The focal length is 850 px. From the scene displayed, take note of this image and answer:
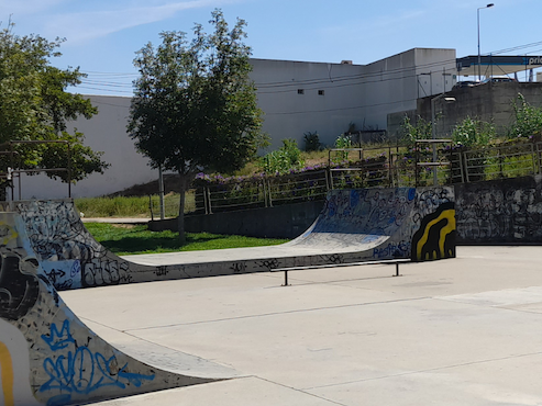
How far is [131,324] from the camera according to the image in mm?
12255

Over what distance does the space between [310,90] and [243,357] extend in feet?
166

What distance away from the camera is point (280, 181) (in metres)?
33.3

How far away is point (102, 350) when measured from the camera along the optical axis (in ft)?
24.6

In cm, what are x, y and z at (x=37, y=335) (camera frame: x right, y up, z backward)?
(-187, -107, -723)

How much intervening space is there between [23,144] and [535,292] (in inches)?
727

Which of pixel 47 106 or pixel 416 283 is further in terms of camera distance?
pixel 47 106

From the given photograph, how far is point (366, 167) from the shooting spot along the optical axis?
100 ft

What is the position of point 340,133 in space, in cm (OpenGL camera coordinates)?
(486, 487, -5916)

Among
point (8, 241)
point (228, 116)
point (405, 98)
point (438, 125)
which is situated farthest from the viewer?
point (405, 98)

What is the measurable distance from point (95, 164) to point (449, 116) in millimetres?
18794

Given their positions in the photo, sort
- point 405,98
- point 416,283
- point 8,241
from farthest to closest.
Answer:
point 405,98
point 416,283
point 8,241

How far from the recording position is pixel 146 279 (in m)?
18.4

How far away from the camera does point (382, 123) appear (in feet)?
188

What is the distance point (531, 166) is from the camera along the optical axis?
2732 cm

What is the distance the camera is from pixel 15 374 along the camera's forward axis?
716 centimetres

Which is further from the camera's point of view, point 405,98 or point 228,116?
point 405,98

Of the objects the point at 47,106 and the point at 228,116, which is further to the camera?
the point at 47,106

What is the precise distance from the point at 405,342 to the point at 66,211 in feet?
35.2

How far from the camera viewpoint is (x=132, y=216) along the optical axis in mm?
47789

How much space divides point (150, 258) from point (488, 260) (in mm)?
8009

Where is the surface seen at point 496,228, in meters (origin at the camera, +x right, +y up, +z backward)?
(7.29, -0.84, -27.10)

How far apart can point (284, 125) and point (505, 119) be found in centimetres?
1875
